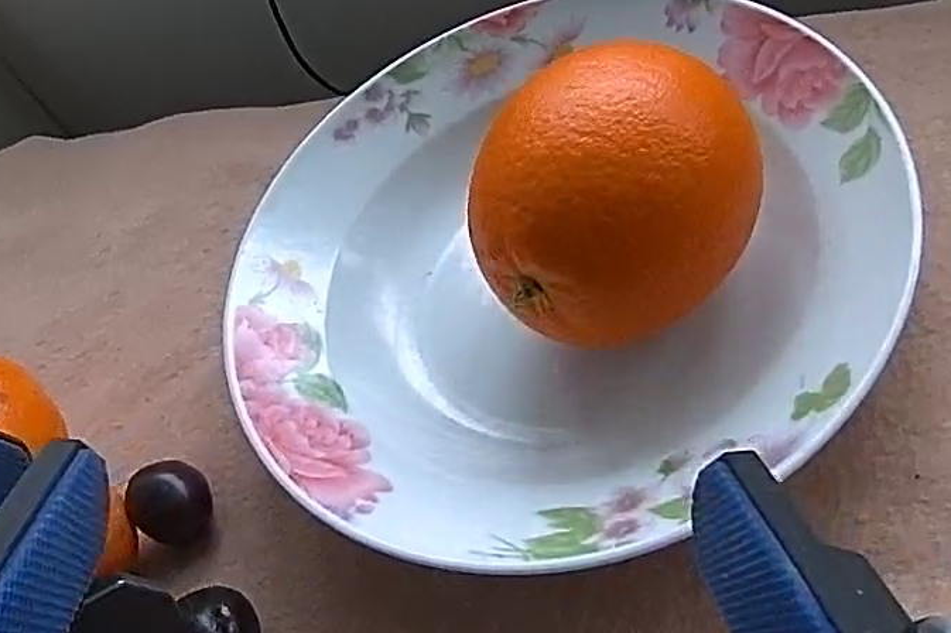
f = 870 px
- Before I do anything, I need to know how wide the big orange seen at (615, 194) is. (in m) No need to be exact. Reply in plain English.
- Side to side, the width of the big orange seen at (615, 194) is about 0.07 meters.
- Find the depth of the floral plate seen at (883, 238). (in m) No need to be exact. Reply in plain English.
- Seen from the camera, the floral plate seen at (883, 238) lies at a depth of 0.17 meters.
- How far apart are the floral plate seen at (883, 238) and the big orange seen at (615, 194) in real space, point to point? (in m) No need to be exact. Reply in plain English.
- The straight-line distance between the floral plate seen at (883, 238) and the big orange seen at (615, 194) is 0.07 meters.
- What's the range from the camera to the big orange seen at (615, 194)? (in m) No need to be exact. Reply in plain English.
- Measured from the camera, the big orange seen at (615, 194) is 0.17 meters away.
